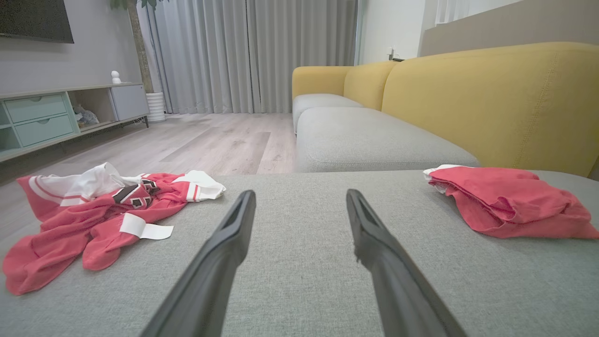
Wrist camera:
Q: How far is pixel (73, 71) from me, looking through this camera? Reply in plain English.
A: 202.3 centimetres from the camera.
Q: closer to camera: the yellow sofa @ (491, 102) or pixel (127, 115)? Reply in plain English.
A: It's the yellow sofa @ (491, 102).
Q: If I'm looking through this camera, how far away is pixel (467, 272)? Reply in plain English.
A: Looks like 22.6 centimetres.
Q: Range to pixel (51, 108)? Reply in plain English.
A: That's 151.4 centimetres.
